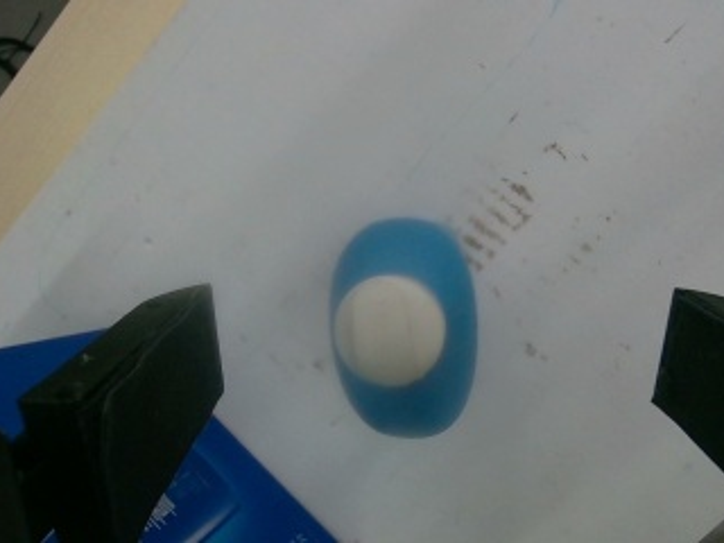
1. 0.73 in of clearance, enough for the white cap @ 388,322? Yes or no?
No
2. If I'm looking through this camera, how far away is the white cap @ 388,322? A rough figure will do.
Roughly 5 in
